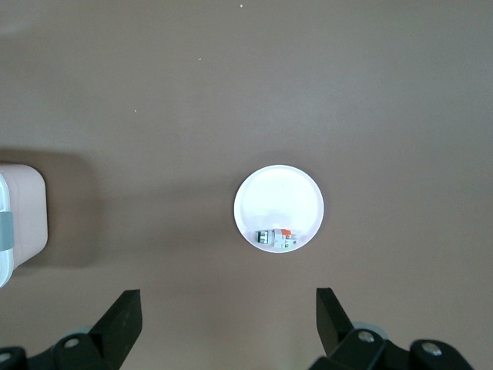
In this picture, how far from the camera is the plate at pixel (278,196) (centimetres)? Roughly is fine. 63
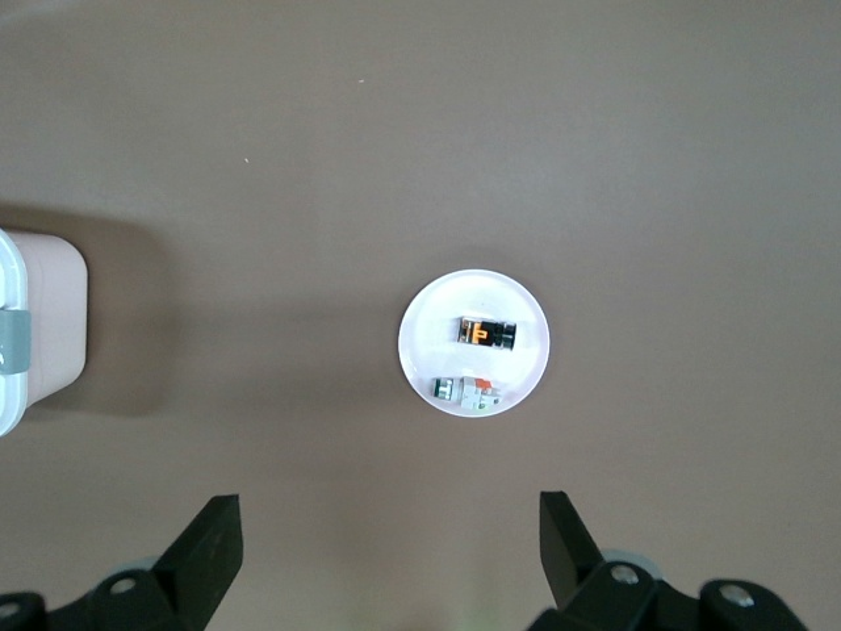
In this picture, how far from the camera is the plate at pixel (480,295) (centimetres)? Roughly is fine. 63
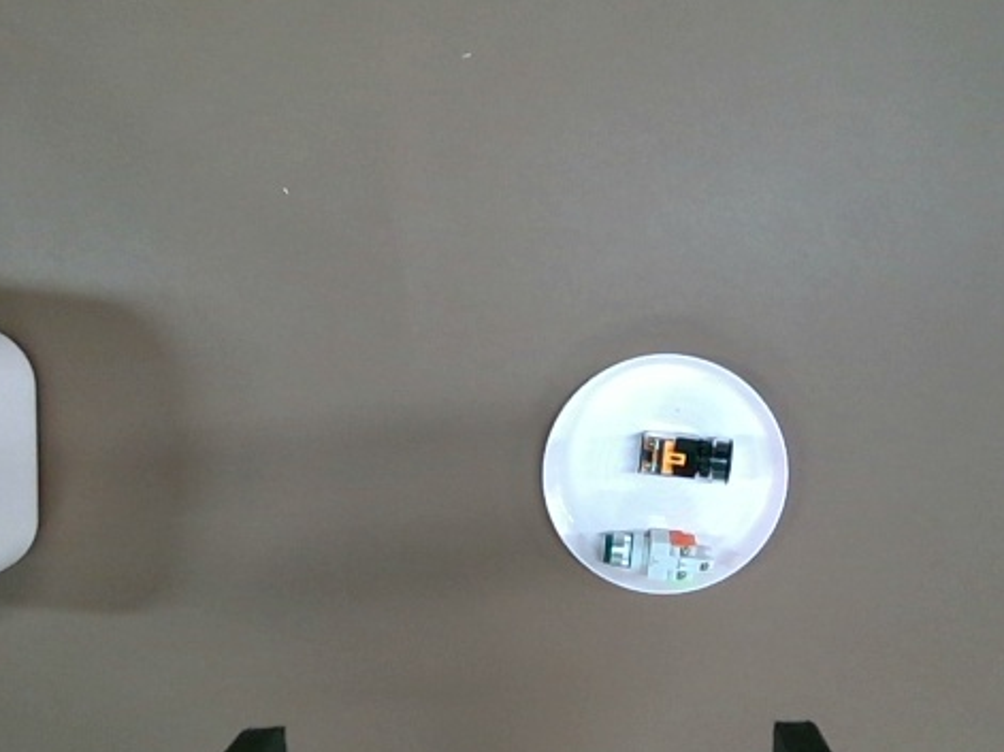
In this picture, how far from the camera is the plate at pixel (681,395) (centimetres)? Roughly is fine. 63
